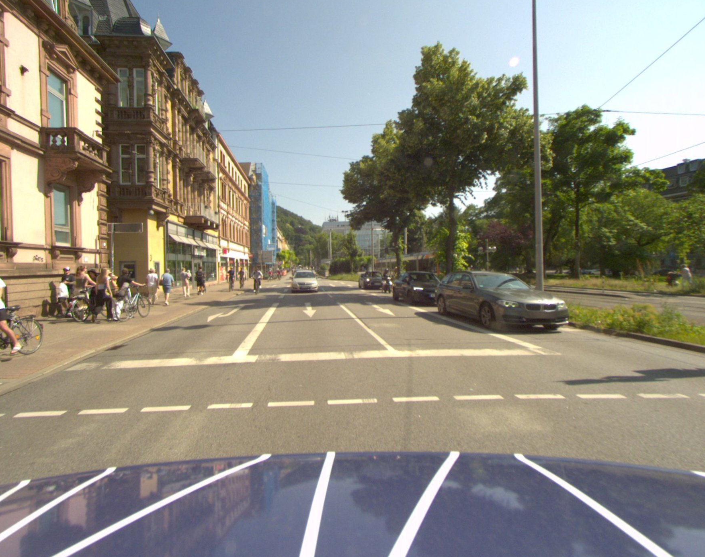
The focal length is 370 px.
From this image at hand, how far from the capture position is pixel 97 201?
14.8 m

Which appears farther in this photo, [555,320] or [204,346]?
[555,320]

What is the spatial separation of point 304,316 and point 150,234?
1301 centimetres

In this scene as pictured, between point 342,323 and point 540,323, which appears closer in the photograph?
point 540,323

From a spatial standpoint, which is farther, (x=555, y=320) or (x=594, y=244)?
(x=594, y=244)

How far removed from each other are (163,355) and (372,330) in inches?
193

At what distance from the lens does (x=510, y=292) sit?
9.66 m

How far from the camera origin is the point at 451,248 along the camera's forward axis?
66.9 ft

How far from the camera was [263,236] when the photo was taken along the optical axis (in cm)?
6410

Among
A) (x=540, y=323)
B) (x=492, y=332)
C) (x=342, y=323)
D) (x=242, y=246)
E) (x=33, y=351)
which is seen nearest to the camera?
(x=33, y=351)

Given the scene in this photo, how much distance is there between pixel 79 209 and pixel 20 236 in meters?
3.28

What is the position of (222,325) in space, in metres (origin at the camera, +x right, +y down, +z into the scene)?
(-4.01, 1.43, 10.99)

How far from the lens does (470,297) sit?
1014 cm

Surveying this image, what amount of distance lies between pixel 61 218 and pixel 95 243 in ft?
5.67

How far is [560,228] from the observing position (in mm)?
37411

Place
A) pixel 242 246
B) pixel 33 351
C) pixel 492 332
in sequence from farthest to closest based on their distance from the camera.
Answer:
pixel 242 246, pixel 492 332, pixel 33 351

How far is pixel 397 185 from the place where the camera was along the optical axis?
22.4 m

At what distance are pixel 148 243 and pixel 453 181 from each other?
17.1 metres

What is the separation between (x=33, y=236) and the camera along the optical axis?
11206 millimetres

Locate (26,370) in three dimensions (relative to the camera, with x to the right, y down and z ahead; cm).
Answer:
(-572, 161, 611)

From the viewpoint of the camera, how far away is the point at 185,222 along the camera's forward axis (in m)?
26.0

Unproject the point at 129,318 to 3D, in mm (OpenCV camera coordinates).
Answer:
(-7214, 1302, 11411)

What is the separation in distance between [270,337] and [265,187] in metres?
62.2
